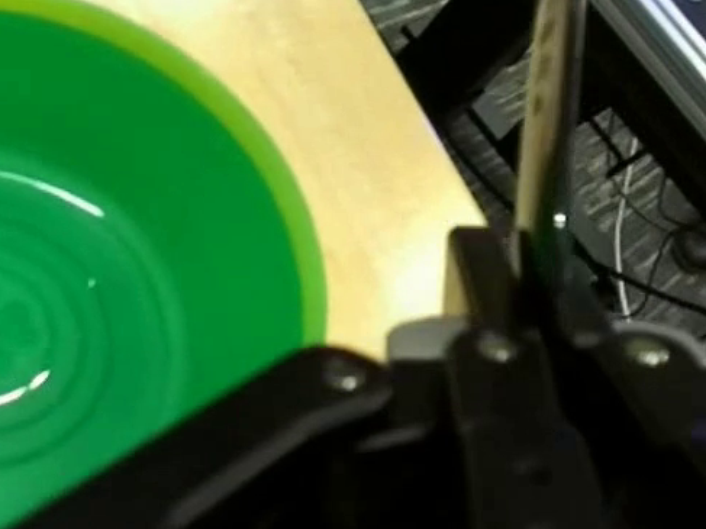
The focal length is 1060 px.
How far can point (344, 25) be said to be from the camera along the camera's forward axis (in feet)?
1.147

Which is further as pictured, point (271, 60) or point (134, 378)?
point (271, 60)

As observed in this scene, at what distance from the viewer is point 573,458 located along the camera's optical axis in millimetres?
100

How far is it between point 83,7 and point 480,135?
66.91 inches

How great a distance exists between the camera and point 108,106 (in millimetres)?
233

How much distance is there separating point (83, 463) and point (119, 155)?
0.068m

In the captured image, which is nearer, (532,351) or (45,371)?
(532,351)

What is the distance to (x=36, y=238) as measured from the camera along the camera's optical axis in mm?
243

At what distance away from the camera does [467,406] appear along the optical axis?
0.113 metres

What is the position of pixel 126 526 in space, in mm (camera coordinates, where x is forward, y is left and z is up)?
(95, 20, -23)

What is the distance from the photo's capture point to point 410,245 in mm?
317

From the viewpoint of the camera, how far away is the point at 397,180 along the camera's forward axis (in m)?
0.328

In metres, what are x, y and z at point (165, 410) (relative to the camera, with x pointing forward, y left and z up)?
(0.240, 0.042, -0.033)

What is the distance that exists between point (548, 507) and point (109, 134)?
0.168m

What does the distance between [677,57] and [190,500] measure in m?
0.543

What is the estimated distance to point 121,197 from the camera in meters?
0.247

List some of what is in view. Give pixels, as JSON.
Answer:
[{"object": "handle", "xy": [555, 83]}]

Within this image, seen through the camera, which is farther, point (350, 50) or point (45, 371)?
point (350, 50)
